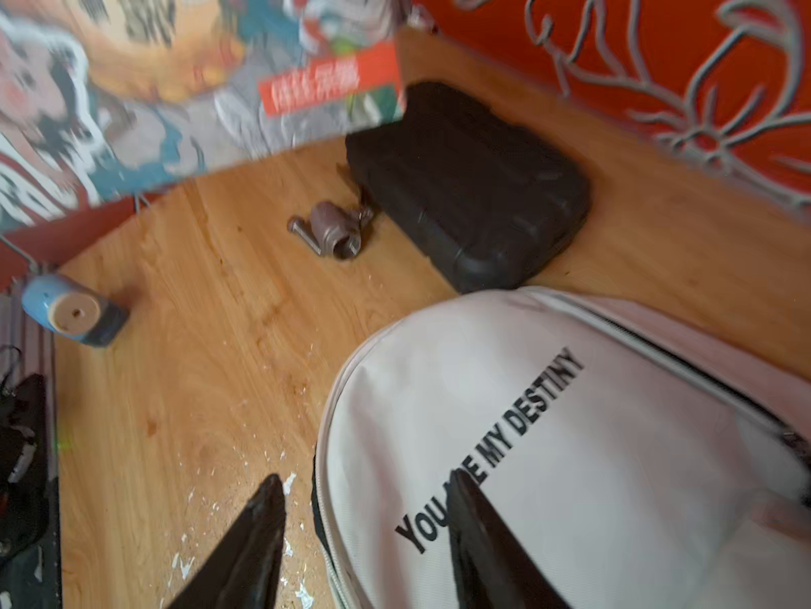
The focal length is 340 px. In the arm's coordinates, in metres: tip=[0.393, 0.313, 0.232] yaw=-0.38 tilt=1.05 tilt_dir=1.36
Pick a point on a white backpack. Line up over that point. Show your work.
White backpack: pixel (650, 453)
Where the gripper would land: (435, 513)
Error right in the picture ≈ 0.141 m
Error up in the picture ≈ 0.032 m
Picture right, in the arm's axes = (cos(yaw), sin(yaw)) = (cos(-0.38), sin(-0.38)) = (0.929, -0.371)
Picture up, in the arm's axes = (-sin(yaw), cos(yaw)) = (0.371, 0.929)
Move = error right × picture right + error up × picture up = 0.141 × (0.929, -0.371) + 0.032 × (0.371, 0.929) = (0.143, -0.023) m
Goal = tip + move = (0.393, 0.313) + (0.143, -0.023) = (0.536, 0.290) m
Length of the move = √(0.143² + (-0.023)²) = 0.145 m
Lined up already (within 0.02 m)? 0.145 ≥ 0.02, so no
